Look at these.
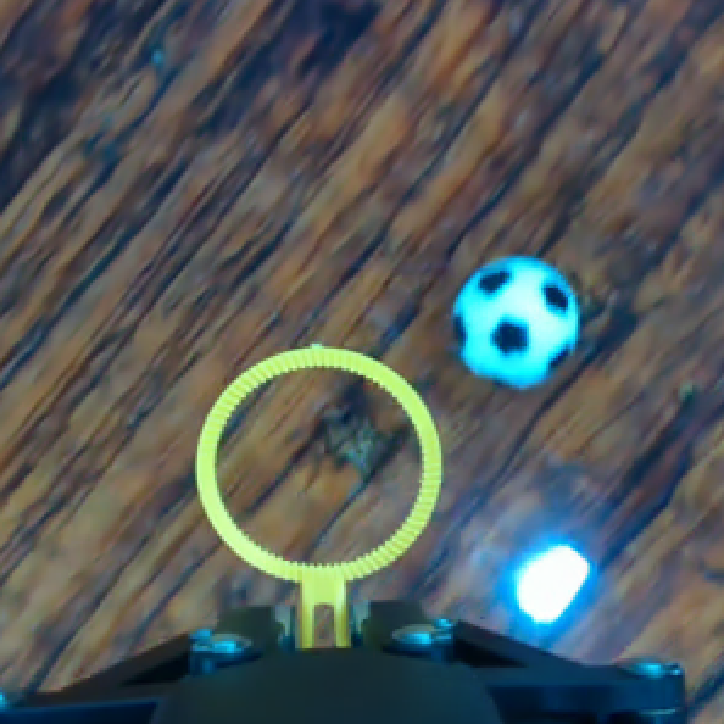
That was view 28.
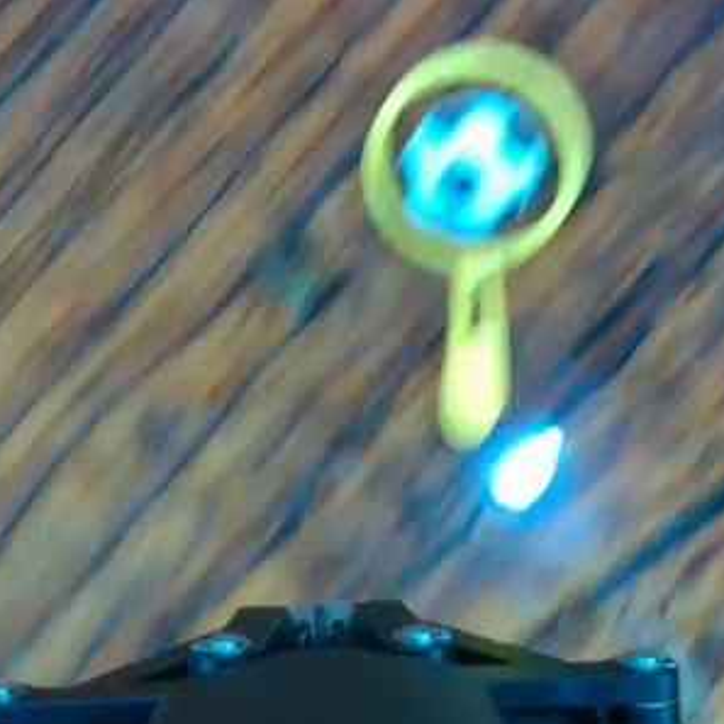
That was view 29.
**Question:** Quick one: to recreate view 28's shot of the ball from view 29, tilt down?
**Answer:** no

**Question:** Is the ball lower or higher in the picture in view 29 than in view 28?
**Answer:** higher

